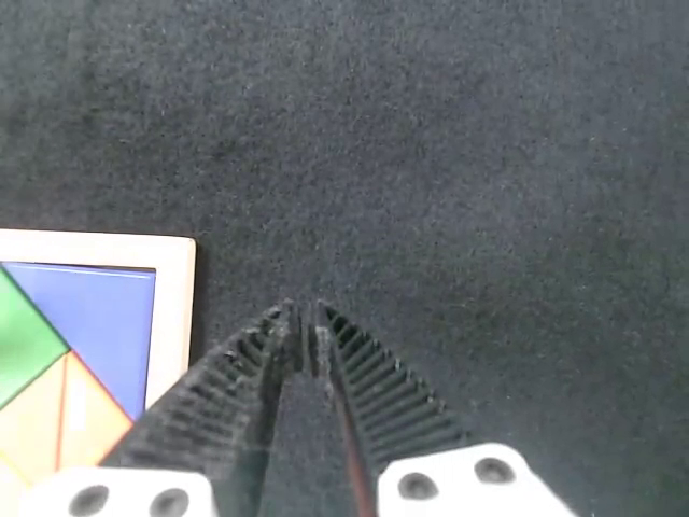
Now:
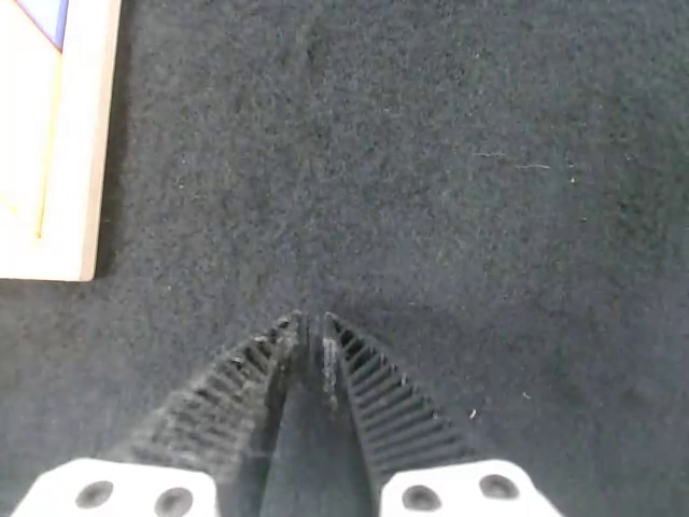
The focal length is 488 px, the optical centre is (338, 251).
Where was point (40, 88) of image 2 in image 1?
hidden
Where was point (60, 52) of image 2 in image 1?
hidden
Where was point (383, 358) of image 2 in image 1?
on the gripper
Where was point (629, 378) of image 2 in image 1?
out of view
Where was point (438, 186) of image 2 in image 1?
out of view
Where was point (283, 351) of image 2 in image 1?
on the gripper
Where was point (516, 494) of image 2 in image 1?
on the gripper
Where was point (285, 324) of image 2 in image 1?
on the gripper
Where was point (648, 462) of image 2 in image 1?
out of view
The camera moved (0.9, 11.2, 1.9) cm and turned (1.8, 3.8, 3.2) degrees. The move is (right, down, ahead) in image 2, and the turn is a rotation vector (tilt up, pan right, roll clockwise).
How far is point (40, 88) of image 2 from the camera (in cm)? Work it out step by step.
In image 1: hidden, so can't triangulate
Depth ≈ 12.8 cm
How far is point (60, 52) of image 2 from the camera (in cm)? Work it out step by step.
In image 1: hidden, so can't triangulate
Depth ≈ 13.1 cm
